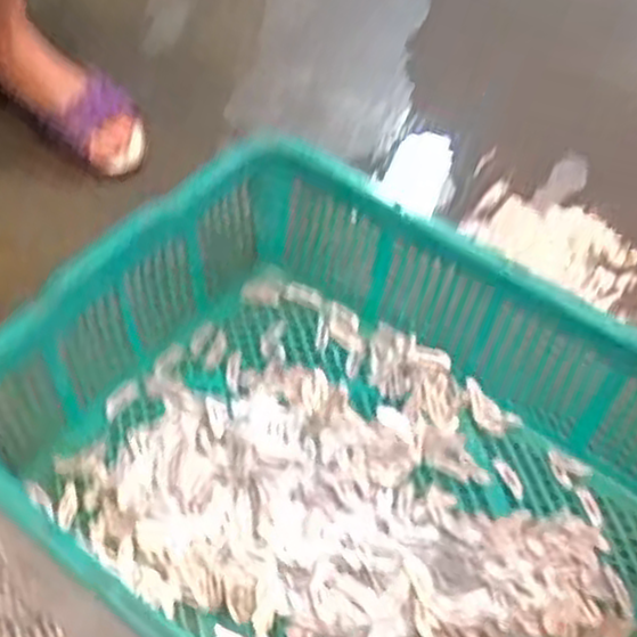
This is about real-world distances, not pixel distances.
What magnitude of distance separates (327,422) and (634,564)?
245 millimetres

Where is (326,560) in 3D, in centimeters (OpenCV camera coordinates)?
(0.6, 17.0, 61.3)

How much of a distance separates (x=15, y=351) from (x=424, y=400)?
320 millimetres

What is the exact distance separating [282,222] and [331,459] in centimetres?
20.9

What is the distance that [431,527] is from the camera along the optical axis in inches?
25.38

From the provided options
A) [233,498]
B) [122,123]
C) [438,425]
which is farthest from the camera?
[122,123]

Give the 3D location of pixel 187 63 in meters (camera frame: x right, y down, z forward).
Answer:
(-0.162, -0.302, 1.131)

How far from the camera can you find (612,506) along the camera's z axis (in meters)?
0.681

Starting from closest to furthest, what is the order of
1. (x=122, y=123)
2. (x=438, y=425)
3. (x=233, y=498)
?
(x=233, y=498) → (x=438, y=425) → (x=122, y=123)

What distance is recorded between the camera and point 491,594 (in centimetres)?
60.8

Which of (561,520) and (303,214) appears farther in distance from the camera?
(303,214)

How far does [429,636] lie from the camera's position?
59.1 centimetres

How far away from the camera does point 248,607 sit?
0.598 meters

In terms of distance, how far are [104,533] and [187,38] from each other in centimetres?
68.2

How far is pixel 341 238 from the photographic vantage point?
30.00 inches

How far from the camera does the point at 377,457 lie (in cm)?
67.8

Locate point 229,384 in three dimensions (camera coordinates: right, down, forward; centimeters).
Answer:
(-7.2, 5.5, 72.0)

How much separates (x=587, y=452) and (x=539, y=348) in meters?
0.090

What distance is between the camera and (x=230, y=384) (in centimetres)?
72.0

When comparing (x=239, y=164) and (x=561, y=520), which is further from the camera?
(x=239, y=164)

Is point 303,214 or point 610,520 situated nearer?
point 610,520

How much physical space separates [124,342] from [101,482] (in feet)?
0.371

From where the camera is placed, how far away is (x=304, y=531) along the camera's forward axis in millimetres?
626
